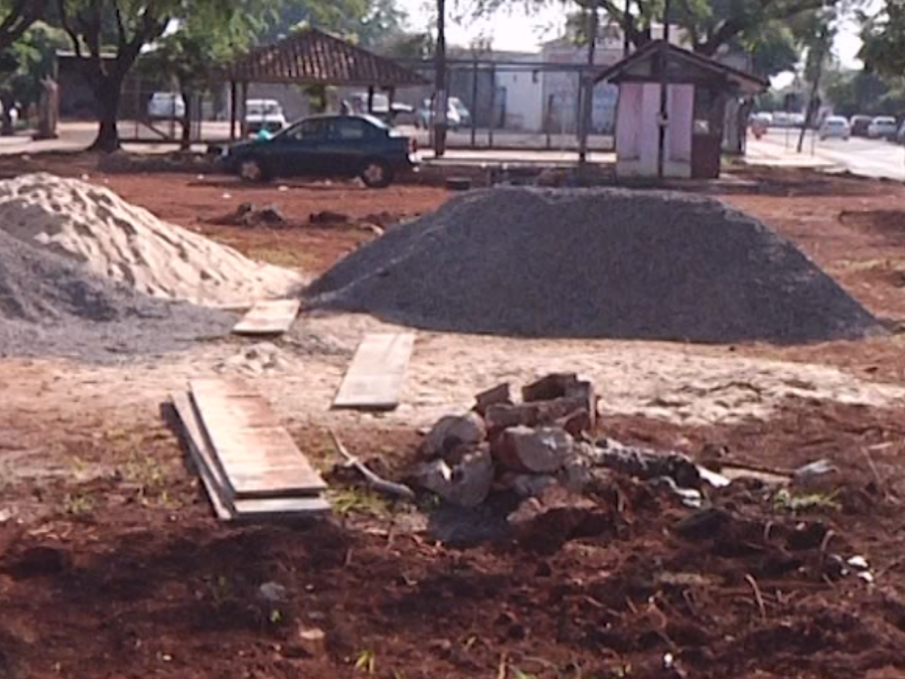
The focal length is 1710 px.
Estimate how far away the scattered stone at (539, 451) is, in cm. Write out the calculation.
Edges: (491, 451), (576, 451)
Real size: about 35.6 cm
Size in pixels = 576 - 491 = 85 px
Distance from the camera = focal length * real size / size in pixels = 1710 * 35.6 / 85 = 716.2 cm
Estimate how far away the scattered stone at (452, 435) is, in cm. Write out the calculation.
Edges: (421, 457), (480, 420)
Real size: about 31.7 cm
Size in pixels = sqrt((480 - 421)^2 + (457 - 420)^2) = 70 px
Distance from the camera = focal length * real size / size in pixels = 1710 * 31.7 / 70 = 774.4 cm
